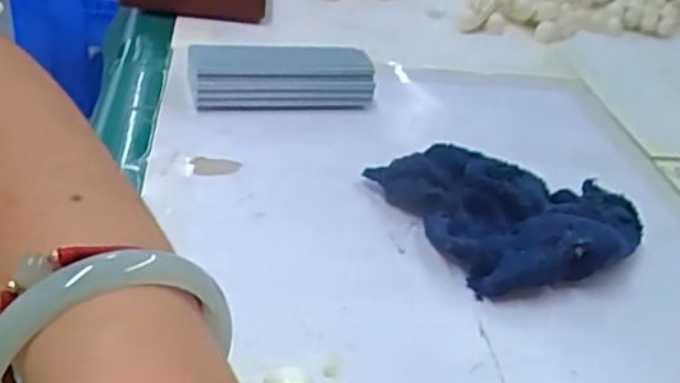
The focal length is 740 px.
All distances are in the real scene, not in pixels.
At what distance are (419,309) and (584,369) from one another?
7.5 cm

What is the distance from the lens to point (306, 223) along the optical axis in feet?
1.265

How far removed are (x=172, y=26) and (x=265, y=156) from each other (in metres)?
0.208

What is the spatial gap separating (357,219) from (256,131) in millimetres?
102

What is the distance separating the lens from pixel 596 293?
35.7 centimetres

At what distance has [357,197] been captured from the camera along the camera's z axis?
40.4 centimetres

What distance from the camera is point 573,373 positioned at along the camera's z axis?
0.315 metres

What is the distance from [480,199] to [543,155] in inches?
3.56

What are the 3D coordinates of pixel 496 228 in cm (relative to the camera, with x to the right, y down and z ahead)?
(8.1, 1.9, 38.2)

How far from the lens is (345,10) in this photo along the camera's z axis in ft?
2.265

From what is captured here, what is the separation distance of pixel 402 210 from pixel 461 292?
0.064 metres

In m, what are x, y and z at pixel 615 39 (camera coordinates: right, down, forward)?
(0.260, -0.144, 0.699)

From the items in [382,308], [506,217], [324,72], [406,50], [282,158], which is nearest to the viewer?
[382,308]

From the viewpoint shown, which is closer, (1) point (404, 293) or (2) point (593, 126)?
(1) point (404, 293)

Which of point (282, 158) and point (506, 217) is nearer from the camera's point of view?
point (506, 217)

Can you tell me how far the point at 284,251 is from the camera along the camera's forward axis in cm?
36.3

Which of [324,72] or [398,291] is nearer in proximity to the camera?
[398,291]

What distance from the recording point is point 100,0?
2018 mm

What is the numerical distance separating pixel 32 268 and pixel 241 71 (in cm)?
32.3

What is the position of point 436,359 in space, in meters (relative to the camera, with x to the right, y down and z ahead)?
(0.040, 0.071, 0.312)

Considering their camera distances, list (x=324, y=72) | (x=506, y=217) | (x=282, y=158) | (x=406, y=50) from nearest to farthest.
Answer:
(x=506, y=217) < (x=282, y=158) < (x=324, y=72) < (x=406, y=50)

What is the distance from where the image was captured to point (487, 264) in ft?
1.153

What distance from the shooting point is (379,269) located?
1.171ft
